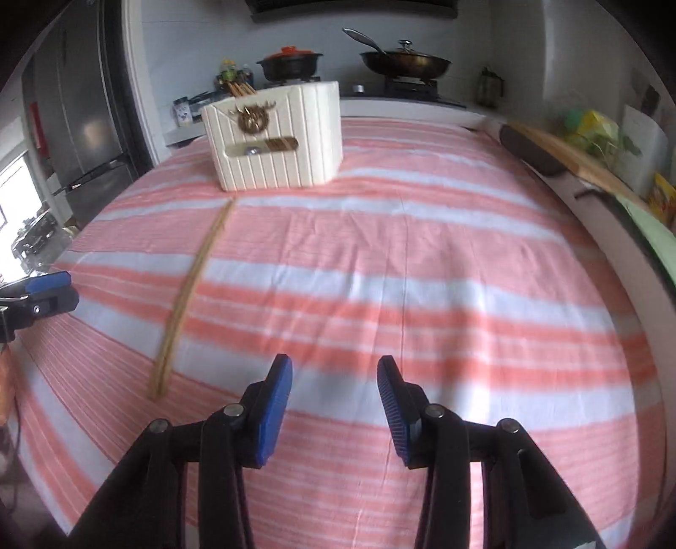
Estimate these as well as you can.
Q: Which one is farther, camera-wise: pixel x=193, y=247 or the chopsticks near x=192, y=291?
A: Pixel x=193, y=247 is the more distant one.
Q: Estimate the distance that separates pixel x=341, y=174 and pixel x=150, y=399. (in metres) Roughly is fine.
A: Estimated: 0.31 m.
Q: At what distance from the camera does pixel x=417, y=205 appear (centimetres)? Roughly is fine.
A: I'd say 25 cm.
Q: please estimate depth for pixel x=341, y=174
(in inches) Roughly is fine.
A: That's 12 in.
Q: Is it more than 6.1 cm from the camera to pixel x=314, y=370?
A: yes
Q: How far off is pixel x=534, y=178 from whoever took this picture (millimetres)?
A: About 319 mm.
